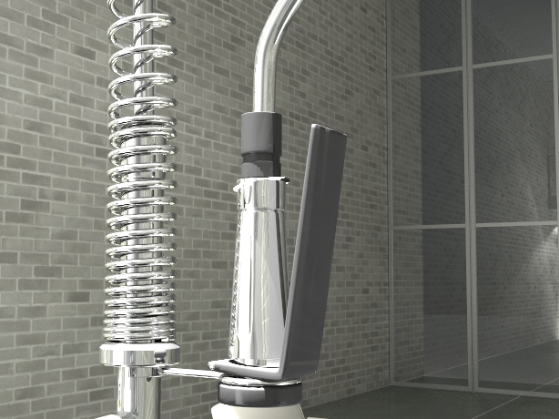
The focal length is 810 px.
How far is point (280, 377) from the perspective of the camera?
32 centimetres

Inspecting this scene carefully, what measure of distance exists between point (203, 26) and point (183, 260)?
2.08 metres

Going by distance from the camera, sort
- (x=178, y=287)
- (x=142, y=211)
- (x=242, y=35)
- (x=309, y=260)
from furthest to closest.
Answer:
(x=242, y=35)
(x=178, y=287)
(x=142, y=211)
(x=309, y=260)

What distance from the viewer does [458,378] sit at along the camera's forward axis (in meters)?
9.89

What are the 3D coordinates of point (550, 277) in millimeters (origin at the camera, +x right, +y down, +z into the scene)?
(3137, 786, 9438)

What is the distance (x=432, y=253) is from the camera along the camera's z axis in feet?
33.4

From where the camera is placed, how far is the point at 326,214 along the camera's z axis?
33cm

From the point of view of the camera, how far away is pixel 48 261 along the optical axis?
17.7 ft

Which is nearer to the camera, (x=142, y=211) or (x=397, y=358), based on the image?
(x=142, y=211)

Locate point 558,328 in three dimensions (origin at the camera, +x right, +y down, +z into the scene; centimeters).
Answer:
(320, 136, 935)

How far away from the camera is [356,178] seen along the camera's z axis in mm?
9722

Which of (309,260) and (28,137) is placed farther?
(28,137)

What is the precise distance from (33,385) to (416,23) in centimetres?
722

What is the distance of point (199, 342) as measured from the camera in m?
6.85

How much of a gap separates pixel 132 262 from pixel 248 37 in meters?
7.56

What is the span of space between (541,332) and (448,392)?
1.31m

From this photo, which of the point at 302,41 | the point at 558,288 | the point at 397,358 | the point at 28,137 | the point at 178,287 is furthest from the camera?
the point at 397,358

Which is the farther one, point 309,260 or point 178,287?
point 178,287

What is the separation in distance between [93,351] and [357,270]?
4.51 m

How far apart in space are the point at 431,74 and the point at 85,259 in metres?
6.09

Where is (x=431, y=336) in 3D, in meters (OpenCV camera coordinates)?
(1.90, 1.58, 10.10)

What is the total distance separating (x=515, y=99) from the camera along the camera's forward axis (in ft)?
32.1

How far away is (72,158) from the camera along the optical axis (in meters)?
5.64
